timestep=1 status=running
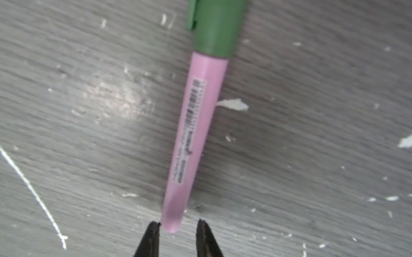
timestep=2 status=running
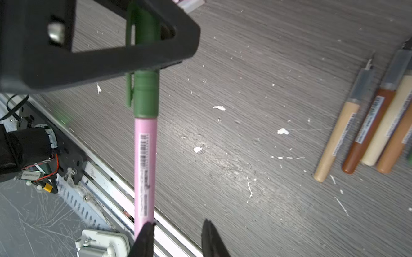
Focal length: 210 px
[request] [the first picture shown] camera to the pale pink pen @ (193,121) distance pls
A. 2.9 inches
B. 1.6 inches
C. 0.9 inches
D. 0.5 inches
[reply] A
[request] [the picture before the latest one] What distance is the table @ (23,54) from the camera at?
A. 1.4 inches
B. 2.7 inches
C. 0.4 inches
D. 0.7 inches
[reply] B
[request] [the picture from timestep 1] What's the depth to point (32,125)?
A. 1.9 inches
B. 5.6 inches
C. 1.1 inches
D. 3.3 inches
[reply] D
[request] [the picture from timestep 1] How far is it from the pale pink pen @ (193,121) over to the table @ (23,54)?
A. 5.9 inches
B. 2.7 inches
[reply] B
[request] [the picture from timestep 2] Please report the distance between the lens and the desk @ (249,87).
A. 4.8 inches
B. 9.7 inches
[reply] B
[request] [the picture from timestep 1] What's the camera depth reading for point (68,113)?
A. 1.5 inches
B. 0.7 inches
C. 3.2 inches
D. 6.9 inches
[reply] C
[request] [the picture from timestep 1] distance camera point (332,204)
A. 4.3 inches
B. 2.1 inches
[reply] A
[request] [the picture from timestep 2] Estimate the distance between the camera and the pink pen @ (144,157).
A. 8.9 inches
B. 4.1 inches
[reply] B
